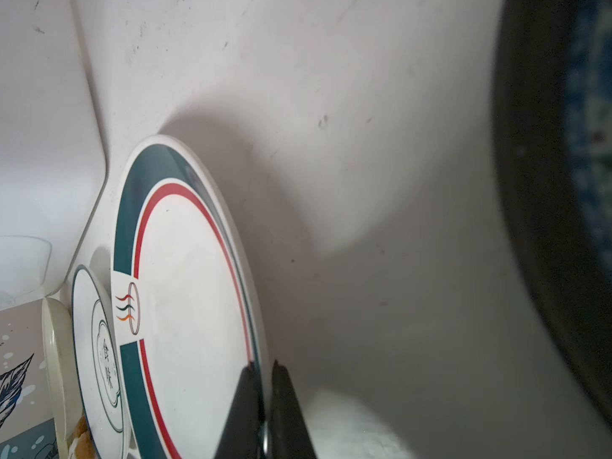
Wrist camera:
**is the surface at (282, 123) closer than 6.4 inches to the camera
Write 1 for yes and 0 for no.**
1

**Camera-to-surface at (401, 325) range?**
around 3.2 inches

**Which has the larger distance to the camera, the surface at (447, 343) or the surface at (8, 87)?**
the surface at (8, 87)

**I'm checking: the surface at (289, 116) further than 5.3 inches from the camera? Write 1 for yes and 0 for no.**
0

